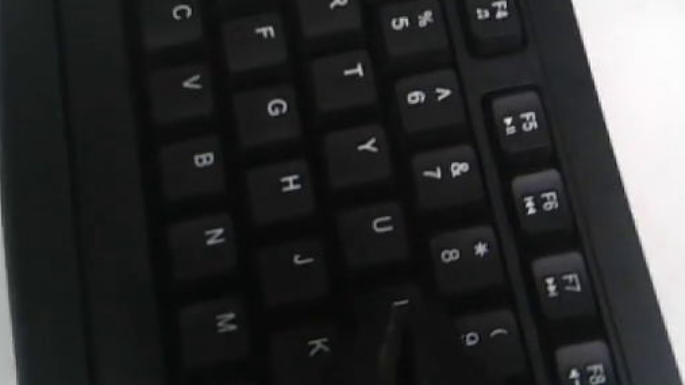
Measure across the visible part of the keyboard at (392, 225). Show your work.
True size ~ 14.5 cm
Endpoints: (6, 226), (633, 225)
Apparent size = sqrt((633 - 6)**2 + (226 - 225)**2) = 627 px
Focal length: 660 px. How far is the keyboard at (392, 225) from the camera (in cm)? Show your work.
Depth = focal length * true size / apparent size = 660 * 14.5 / 627 = 15.3 cm
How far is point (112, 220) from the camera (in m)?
0.153
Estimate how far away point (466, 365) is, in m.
0.092
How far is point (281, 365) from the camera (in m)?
0.144
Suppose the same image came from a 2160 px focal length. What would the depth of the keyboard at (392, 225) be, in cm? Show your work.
Depth = focal length * true size / apparent size = 2160 * 14.5 / 627 = 50.0 cm
